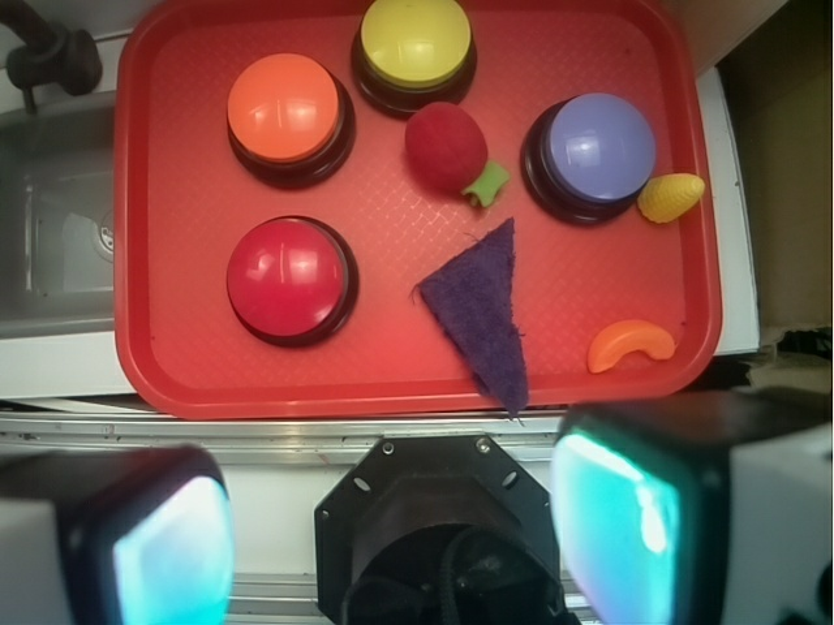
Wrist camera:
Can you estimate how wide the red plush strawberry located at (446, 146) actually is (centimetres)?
4.5 centimetres, roughly.

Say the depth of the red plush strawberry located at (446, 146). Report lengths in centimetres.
Close to 25.8 centimetres.

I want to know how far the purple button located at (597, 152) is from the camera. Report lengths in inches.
10.3 inches.

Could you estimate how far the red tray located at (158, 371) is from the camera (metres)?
The camera is 0.286 metres from the red tray located at (158, 371).

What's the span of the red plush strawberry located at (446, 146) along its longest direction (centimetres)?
My estimate is 7.2 centimetres.

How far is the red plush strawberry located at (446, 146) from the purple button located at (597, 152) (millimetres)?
Looks like 95 millimetres.

